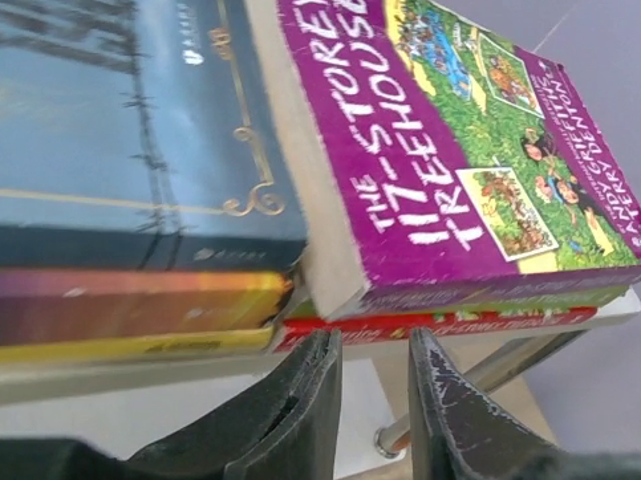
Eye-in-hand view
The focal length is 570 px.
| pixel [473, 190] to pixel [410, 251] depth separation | 3.3 centimetres. |
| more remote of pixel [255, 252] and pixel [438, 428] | Pixel [255, 252]. |
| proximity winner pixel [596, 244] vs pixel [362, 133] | Pixel [362, 133]. |
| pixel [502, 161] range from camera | 22.3 centimetres. |
